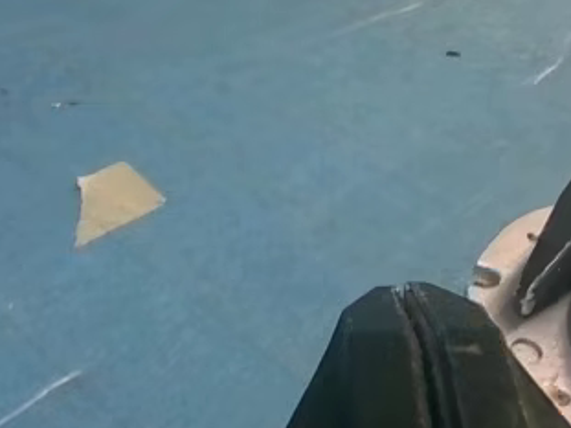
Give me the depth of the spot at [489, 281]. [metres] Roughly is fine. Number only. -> 0.14
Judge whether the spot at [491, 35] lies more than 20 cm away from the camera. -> yes
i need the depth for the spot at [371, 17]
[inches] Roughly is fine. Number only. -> 13
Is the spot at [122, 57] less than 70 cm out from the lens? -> yes
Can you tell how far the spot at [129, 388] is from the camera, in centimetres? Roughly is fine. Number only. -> 16
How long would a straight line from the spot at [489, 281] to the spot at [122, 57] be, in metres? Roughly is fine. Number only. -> 0.18
